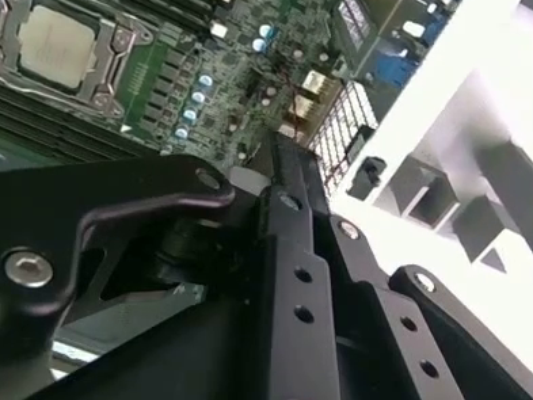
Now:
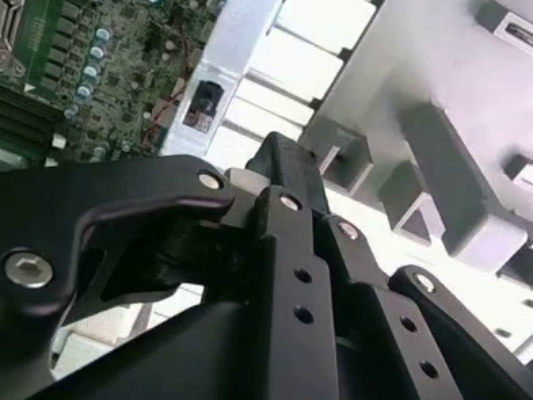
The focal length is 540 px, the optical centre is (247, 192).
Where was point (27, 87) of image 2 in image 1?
[124, 128]
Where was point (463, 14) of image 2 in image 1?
out of view
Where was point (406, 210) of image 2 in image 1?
[486, 245]
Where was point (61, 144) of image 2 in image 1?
hidden
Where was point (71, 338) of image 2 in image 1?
hidden
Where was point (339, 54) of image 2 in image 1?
hidden
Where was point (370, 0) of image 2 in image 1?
hidden
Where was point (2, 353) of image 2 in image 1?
on the gripper
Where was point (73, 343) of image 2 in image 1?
hidden
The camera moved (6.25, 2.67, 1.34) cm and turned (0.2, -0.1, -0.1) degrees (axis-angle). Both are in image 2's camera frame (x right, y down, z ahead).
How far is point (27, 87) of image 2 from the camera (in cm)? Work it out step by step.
In image 1: (124, 128)
Lens distortion: small
Corrected for the turn = (124, 128) rotated by (-0.2, 0.1, 0.1) degrees = (125, 130)
Shift in x = 125 - 27 = 98 px
Pixels from centre = 125 - 247 = -122 px
Depth = (focal length * move right - pixels from centre * move ahead) / shift = (540 * 6.25 - (-122) * 1.34) / 98 = (3375 - (-163.48)) / 98 = 3538.48 / 98 = 36.1 cm
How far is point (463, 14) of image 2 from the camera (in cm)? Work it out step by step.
In image 1: out of view, so can't triangulate
Depth ≈ 33.2 cm
